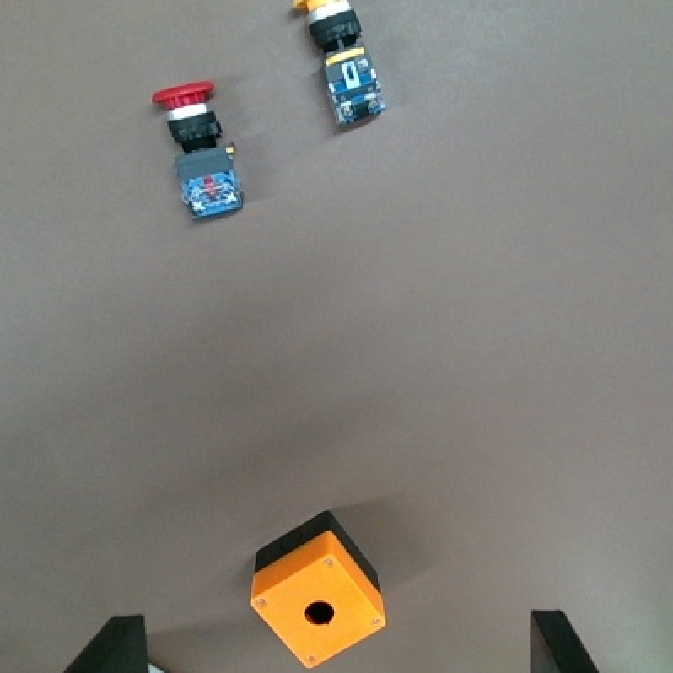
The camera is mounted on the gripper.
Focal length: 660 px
What forward distance along the gripper's axis separates the fingertips from the orange cube @ (317, 591)? (Unit: cm) Return JSON.
Answer: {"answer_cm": 29.6}
quick check: the orange cube @ (317, 591) left or right of the tool tip
Return JSON.
Answer: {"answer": "left"}
